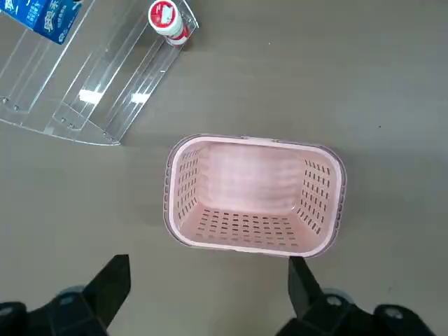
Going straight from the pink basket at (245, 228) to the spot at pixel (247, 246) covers 8.0 cm.
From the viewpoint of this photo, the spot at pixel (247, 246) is 48.1 cm away.
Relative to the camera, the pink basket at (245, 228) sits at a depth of 55.9 cm.
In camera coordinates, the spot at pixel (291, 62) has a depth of 58.3 cm.
